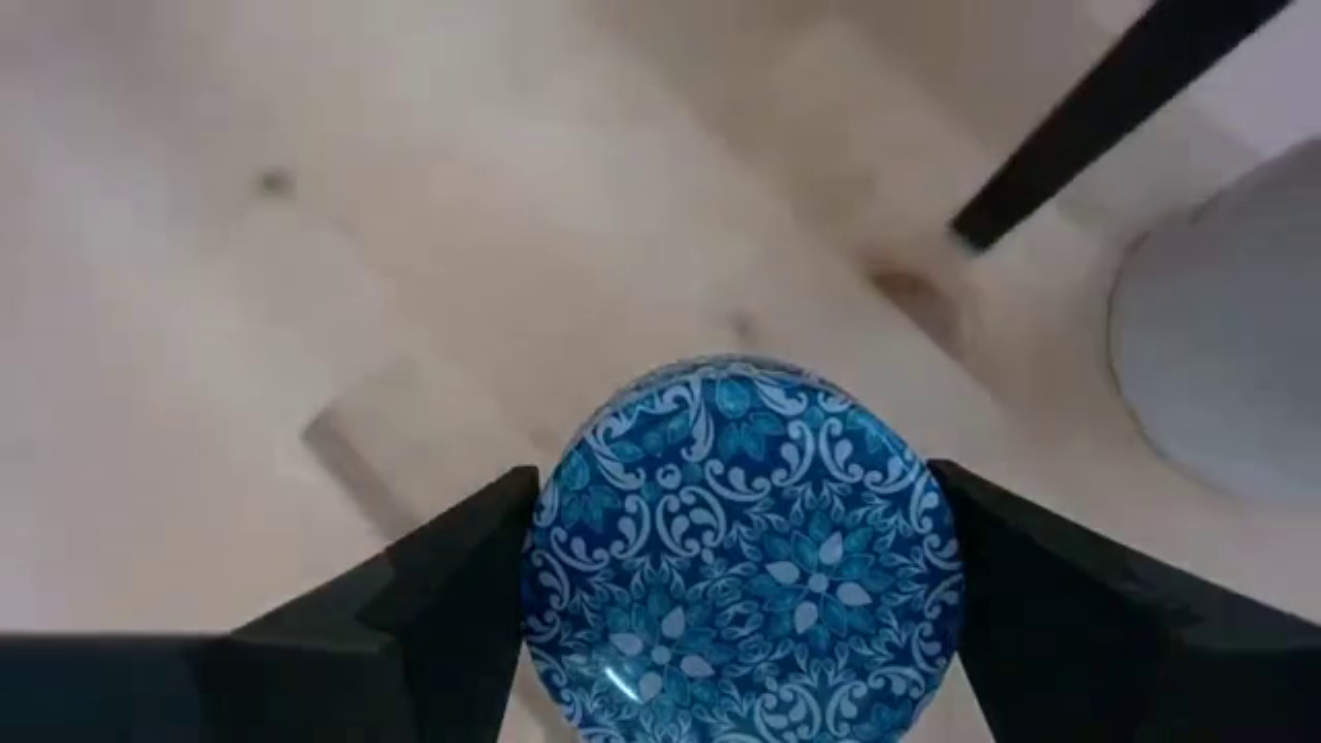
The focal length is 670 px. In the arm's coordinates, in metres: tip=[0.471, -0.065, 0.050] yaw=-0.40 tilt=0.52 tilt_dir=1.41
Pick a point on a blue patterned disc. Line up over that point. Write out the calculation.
Blue patterned disc: pixel (744, 547)
Going straight down, the gripper lands at: (728, 489)
Error right in the image: about 0.004 m
Error up in the image: about -0.006 m
Image right, in the arm's axes = (cos(yaw), sin(yaw)) = (cos(-0.40), sin(-0.40)) = (0.921, -0.389)
Image up, in the arm's axes = (-sin(yaw), cos(yaw)) = (0.389, 0.921)
Move = error right * image right + error up * image up = 0.004 * (0.921, -0.389) + (-0.006) * (0.389, 0.921) = (0.001, -0.007) m
New position = tip + move = (0.471, -0.065) + (0.001, -0.007) = (0.472, -0.072) m
Distance to move = sqrt(0.001^2 + (-0.007)^2) = 0.007 m
Lined up before the move (within 0.02 m)? 0.007 < 0.02, so yes
